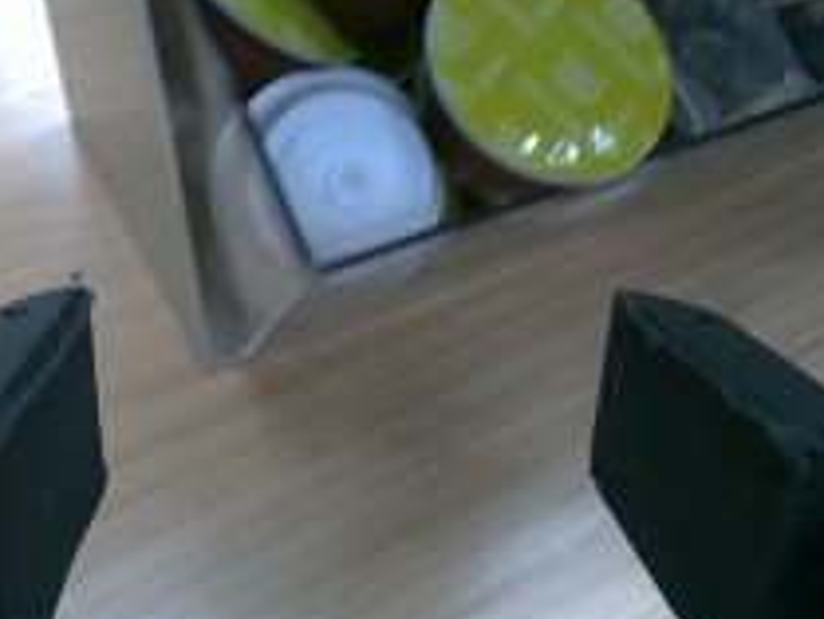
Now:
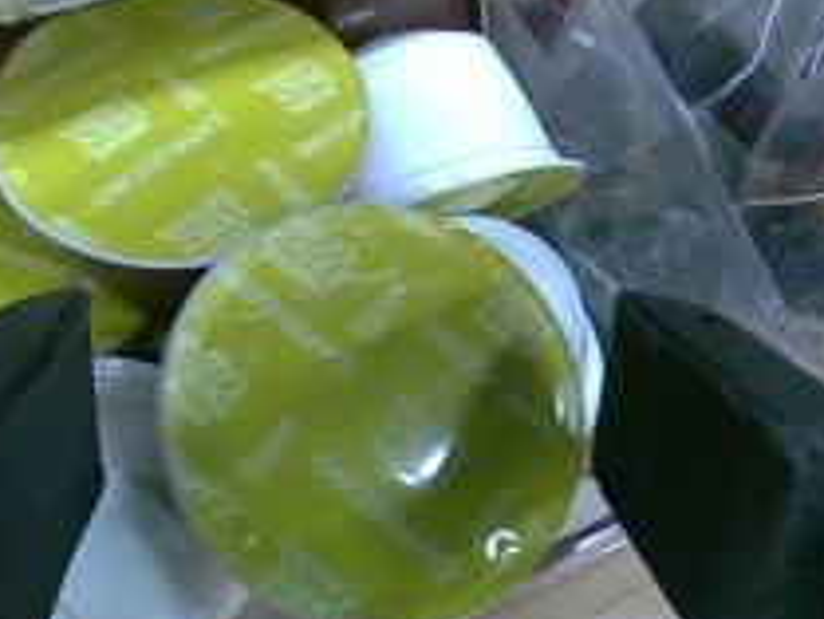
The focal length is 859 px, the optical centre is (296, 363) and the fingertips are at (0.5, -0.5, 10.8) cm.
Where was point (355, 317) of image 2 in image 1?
[538, 4]
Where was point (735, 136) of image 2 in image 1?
out of view
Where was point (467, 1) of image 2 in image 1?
out of view
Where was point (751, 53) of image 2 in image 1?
out of view
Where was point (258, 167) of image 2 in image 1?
out of view
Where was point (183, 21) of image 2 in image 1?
out of view
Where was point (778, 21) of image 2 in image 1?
out of view
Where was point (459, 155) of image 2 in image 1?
out of view
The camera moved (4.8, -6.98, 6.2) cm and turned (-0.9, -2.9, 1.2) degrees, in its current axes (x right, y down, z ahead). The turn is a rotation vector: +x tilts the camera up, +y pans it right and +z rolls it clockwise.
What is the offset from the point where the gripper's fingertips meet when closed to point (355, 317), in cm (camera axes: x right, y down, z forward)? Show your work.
Same point in image 1: (538, 4)
Lens distortion: small
Corrected for the turn = (538, 4) rotated by (0.9, 2.9, -1.2) degrees = (580, -23)
Shift in y = -23 − 317 = -340 px
Pixels from centre = -23 − 363 = -386 px
Depth = (focal length × move down − pixels from centre × move ahead) / shift = (859 × (-6.98) − (-386) × 6.2) / (-340) = (-5995.82 − (-2393.2)) / (-340) = -3602.62 / (-340) = 10.6 cm
Right of the camera = (x − centre x) × depth / focal length = (355 − 296) × 10.6 / 859 = 0.7 cm
Down from the camera = (y − centre y) × depth / focal length = (317 − 363) × 10.6 / 859 = -0.6 cm
From the fingertips = (right, down, depth) − fingertips = (0.7, -0.6, 10.6) − (0.5, -0.5, 10.8) = (0.2, -0.1, -0.2) cm
Would the fingertips close on that exact spot? yes
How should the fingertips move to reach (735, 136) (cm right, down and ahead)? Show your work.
Same point in image 1: out of view, so can't triangulate
Depth by eye ≈ 17.0 cm
Right of the camera = (x − centre x) × depth / focal length = (735 − 296) × 17.0 / 859 = 8.7 cm
Down from the camera = (y − centre y) × depth / focal length = (136 − 363) × 17.0 / 859 = -4.5 cm
From the fingertips = (right, down, depth) − fingertips = (8.7, -4.5, 17.0) − (0.5, -0.5, 10.8) = (8.2, -4.0, 6.2) cm
Would the fingertips close on that exact spot? no
